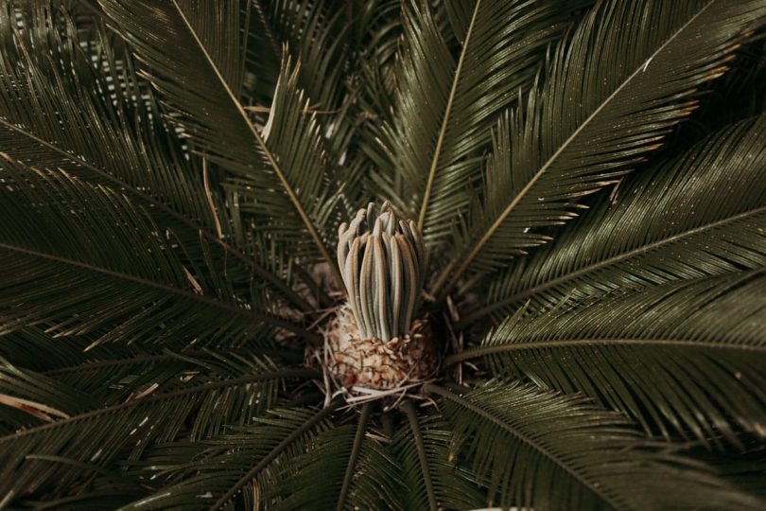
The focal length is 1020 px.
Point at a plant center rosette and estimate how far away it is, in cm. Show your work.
Position in the image: (380, 308)
Edge pixels: (376, 397), (386, 202)
Size in pixels = sqrt((386 - 376)**2 + (397 - 202)**2) = 195 px
Physical size ~ 26.7 cm
Distance = focal length * physical size / size in pixels = 1020 * 26.7 / 195 = 139.7 cm
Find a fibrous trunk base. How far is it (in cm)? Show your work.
Position in the image: (377, 356)
Edge pixels: (325, 350), (438, 361)
Size in pixels = sqrt((438 - 325)**2 + (361 - 350)**2) = 114 px
Physical size ~ 16.2 cm
Distance = focal length * physical size / size in pixels = 1020 * 16.2 / 114 = 144.9 cm
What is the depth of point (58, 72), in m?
1.38
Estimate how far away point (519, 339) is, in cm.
135.8
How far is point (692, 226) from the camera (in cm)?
133.2
